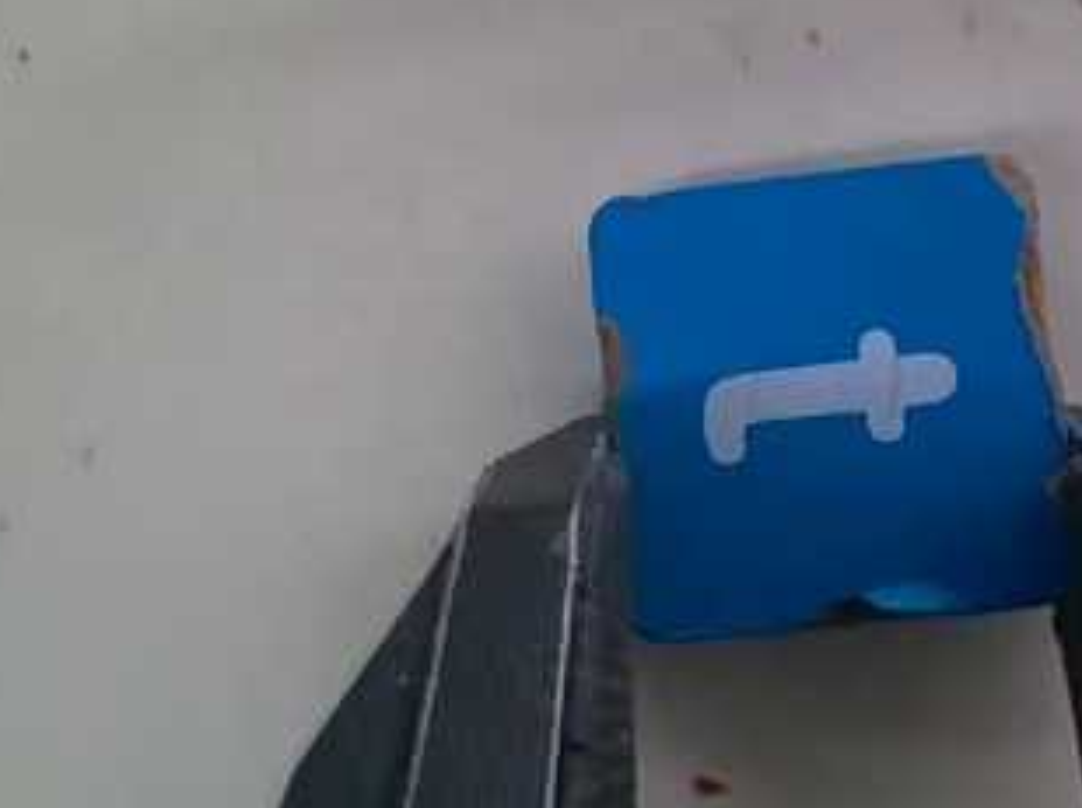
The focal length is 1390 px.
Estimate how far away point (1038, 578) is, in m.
0.090
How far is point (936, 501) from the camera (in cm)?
9.1
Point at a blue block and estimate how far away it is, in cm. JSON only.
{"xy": [838, 424], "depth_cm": 9.3}
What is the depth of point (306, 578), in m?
0.109
